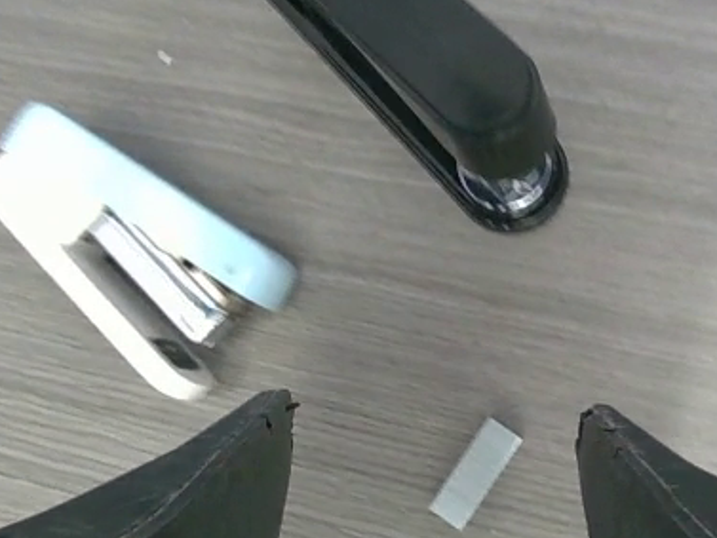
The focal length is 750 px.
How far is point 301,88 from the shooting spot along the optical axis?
0.264 meters

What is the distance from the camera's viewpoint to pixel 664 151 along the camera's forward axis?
233 mm

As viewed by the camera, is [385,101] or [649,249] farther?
[385,101]

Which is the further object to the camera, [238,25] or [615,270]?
[238,25]

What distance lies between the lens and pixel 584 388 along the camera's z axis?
22.8cm

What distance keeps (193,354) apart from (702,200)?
0.570 ft

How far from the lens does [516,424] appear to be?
23.2 cm

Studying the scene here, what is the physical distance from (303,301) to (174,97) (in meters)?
0.087

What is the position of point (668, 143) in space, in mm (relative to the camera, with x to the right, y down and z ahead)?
(99, -40, 233)

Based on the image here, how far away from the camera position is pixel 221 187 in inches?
10.48

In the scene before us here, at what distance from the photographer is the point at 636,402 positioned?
22.4 centimetres

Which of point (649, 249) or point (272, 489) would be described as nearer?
point (272, 489)

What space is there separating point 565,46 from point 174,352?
161 millimetres

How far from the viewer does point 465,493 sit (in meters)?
0.228

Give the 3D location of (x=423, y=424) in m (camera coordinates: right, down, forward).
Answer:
(0.021, 0.051, 0.239)

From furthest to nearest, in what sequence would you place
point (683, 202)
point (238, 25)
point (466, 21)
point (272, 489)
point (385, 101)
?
point (238, 25), point (385, 101), point (683, 202), point (466, 21), point (272, 489)

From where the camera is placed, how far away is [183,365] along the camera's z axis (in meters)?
0.240

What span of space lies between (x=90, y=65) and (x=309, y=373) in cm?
13.7

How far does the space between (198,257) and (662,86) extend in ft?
0.513

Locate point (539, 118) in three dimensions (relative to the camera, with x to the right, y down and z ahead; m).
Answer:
(0.045, -0.037, 0.182)

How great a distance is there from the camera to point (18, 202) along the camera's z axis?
0.825 feet

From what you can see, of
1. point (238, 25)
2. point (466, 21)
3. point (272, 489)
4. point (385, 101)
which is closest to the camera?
point (272, 489)

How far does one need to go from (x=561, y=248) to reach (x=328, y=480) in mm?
108
